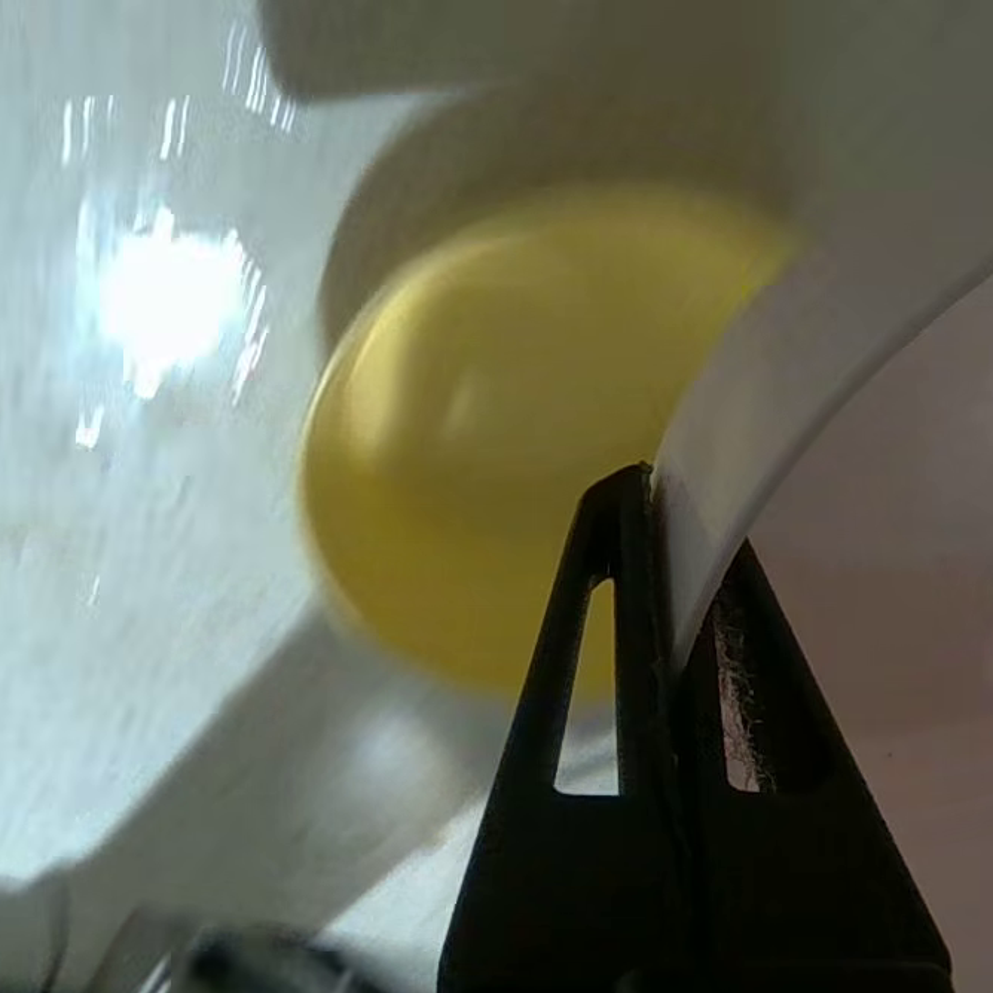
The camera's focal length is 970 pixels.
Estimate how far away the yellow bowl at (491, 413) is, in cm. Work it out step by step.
Physical size ≈ 12.9 cm
Edge pixels: (360, 625), (634, 185)
Apparent size = √((634 − 360)² + (625 − 185)²) = 518 px
Depth = focal length × physical size ÷ apparent size = 970 × 12.9 ÷ 518 = 24.2 cm
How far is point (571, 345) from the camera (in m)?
0.243
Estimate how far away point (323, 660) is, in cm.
27.9
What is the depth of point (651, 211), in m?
0.231
